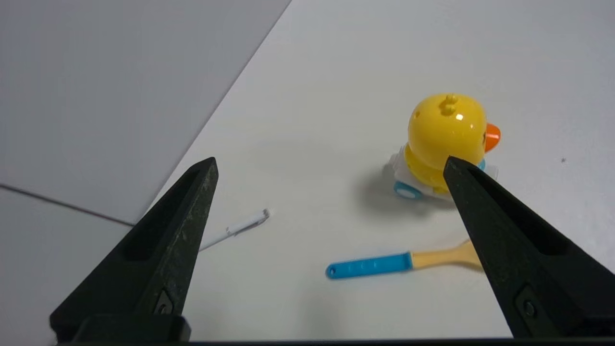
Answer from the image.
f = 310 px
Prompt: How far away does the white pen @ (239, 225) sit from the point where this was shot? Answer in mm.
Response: 337 mm

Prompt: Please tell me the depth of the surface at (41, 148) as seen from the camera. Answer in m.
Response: 0.277 m

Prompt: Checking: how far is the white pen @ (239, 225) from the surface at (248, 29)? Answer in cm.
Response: 27.4 cm

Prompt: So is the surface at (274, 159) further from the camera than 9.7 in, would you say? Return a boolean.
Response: true

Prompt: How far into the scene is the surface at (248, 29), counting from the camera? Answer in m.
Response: 0.432 m

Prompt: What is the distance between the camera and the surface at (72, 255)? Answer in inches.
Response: 13.3 in

